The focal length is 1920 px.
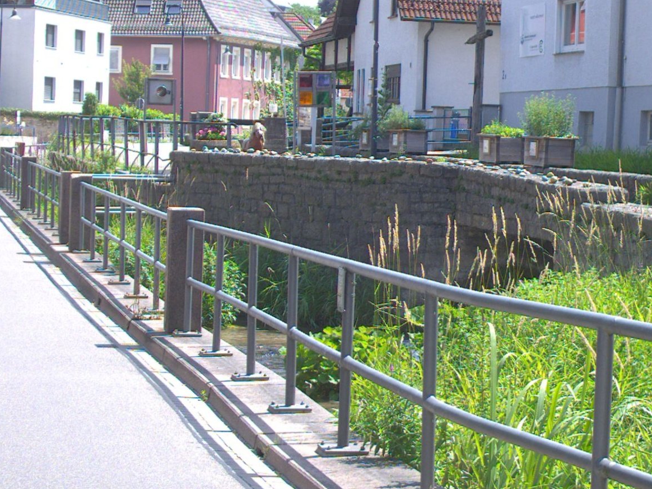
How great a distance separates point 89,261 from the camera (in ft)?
84.4

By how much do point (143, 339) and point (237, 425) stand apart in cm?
576

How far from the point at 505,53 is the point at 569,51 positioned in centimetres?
1085

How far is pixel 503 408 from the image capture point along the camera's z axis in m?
9.12

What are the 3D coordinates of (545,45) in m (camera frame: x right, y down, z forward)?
(5.23, -4.70, 45.55)

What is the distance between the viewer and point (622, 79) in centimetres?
4012

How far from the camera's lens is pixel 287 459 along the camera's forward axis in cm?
1008

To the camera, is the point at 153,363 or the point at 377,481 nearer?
the point at 377,481

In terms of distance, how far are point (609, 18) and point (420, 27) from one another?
604 inches

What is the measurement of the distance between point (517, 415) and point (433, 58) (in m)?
45.7

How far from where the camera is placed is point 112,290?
2194 centimetres

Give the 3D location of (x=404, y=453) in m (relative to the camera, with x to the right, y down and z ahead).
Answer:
(0.41, 1.09, 10.09)

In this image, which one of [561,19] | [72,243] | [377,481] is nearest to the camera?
[377,481]

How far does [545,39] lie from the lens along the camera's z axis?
150 ft

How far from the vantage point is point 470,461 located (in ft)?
29.8

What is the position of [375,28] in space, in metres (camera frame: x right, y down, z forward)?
(1.59, -6.98, 62.43)

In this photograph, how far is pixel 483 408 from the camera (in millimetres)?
9096

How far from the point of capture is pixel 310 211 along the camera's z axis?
25710mm

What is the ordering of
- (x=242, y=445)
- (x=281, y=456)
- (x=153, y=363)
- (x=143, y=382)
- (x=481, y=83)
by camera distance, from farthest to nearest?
(x=481, y=83) > (x=153, y=363) > (x=143, y=382) > (x=242, y=445) > (x=281, y=456)

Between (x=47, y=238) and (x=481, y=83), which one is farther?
(x=481, y=83)

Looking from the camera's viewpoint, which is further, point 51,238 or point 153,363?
point 51,238

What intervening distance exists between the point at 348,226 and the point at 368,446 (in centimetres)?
1463

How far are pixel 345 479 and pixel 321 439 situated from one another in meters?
1.26
